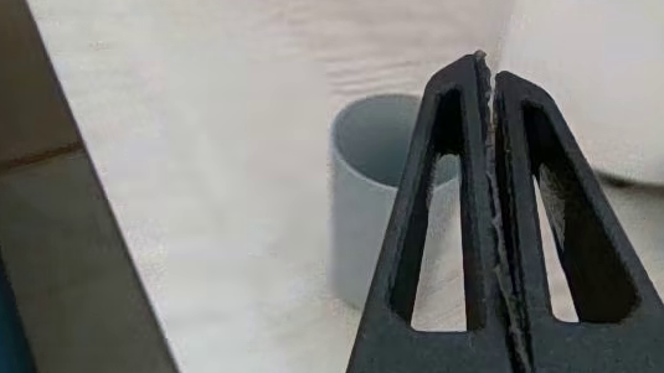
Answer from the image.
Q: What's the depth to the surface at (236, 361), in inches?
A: 18.7 in
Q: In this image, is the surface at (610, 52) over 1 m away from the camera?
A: no
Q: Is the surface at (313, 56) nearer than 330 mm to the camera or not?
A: no
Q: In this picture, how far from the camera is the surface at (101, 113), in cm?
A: 62.5 cm
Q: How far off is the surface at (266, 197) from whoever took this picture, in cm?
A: 57.2 cm
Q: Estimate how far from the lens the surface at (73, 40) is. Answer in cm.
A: 69.4 cm
